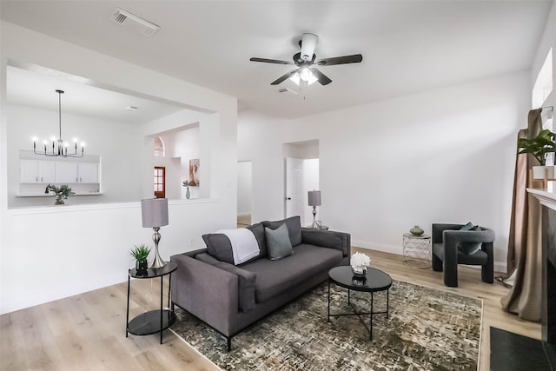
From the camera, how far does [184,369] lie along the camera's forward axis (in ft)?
6.24

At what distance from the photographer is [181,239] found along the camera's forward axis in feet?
14.0

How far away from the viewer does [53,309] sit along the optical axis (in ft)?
9.06

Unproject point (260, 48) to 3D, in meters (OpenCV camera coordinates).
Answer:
(-0.21, -1.65, 3.08)

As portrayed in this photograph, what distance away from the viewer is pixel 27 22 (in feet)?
8.60

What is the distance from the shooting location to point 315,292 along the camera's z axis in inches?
126

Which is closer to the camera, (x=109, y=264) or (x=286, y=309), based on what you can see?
(x=286, y=309)

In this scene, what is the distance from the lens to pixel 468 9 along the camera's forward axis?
94.0 inches

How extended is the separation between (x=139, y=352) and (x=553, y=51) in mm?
4481

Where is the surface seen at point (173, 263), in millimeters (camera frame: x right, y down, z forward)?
(-1040, 776, 2543)

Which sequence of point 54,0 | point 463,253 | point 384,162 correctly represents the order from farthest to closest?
point 384,162, point 463,253, point 54,0

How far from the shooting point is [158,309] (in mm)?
2682

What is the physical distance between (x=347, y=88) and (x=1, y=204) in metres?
4.78

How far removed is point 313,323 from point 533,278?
7.46ft

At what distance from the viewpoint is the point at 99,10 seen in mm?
2443

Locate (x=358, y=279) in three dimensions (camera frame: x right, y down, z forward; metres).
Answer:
(0.77, 0.90, 2.45)

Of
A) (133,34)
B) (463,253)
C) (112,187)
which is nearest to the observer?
(133,34)

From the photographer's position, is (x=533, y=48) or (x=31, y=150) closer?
(x=533, y=48)

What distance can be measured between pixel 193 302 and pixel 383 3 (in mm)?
3244

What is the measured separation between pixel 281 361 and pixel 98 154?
6.81m

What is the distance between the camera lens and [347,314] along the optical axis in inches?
103

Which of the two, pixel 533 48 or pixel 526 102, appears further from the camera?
pixel 526 102

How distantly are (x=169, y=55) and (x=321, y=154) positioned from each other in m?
3.78
